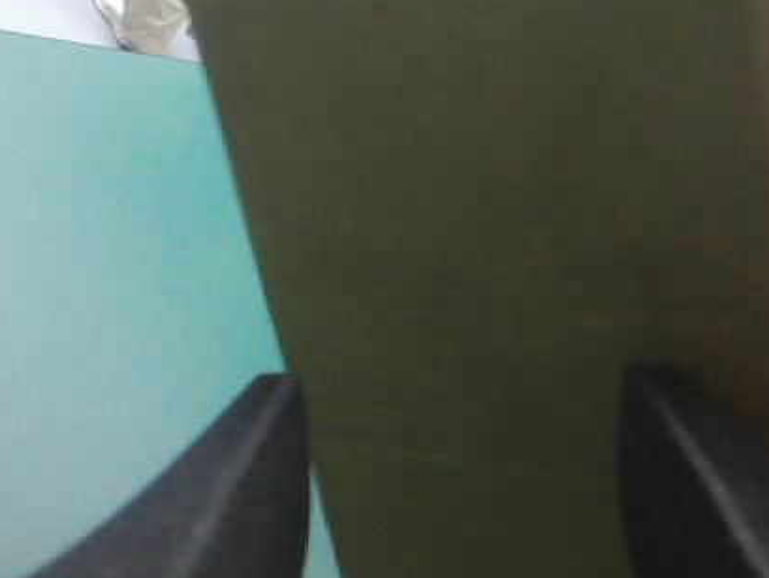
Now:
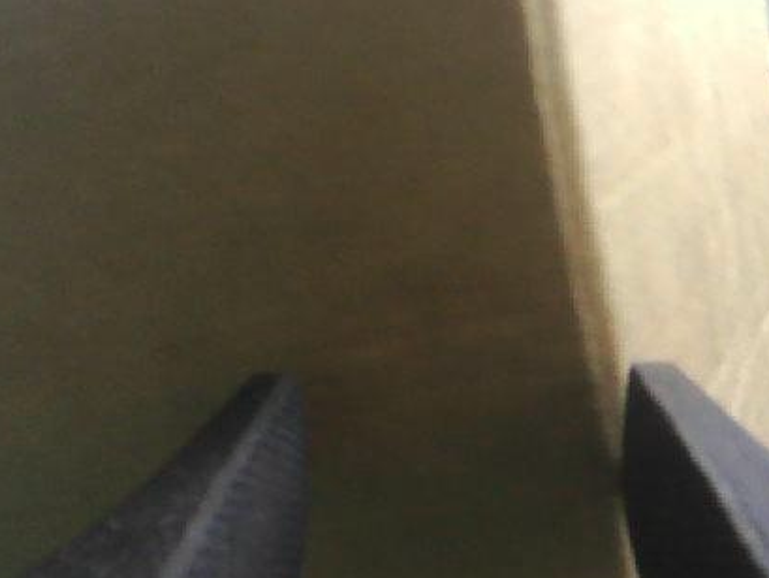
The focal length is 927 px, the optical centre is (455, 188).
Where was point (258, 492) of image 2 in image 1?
on the gripper
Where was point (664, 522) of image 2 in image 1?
on the gripper
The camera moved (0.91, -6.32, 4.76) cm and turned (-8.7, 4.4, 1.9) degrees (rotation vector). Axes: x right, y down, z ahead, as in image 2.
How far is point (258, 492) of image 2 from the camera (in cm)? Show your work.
Same point in image 1: it moves with the camera, so can't triangulate
Depth by eye ≈ 9.6 cm
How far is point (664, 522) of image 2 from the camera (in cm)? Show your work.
Same point in image 1: it moves with the camera, so can't triangulate
Depth by eye ≈ 10.1 cm
